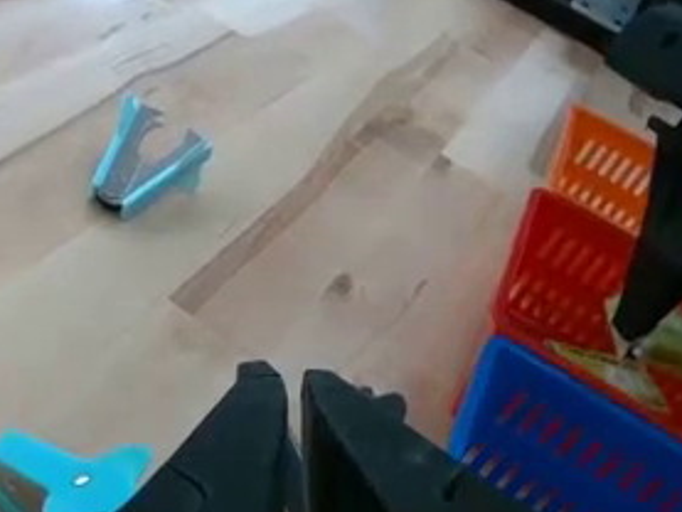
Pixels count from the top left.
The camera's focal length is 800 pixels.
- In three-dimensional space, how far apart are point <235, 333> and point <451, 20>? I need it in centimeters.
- 43.2 cm
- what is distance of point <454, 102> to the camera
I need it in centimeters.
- 55.0 cm
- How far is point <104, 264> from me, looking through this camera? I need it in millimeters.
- 311 mm
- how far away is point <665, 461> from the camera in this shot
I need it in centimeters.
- 27.6 cm
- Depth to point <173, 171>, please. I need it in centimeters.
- 34.6 cm
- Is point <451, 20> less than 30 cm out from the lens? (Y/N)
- N
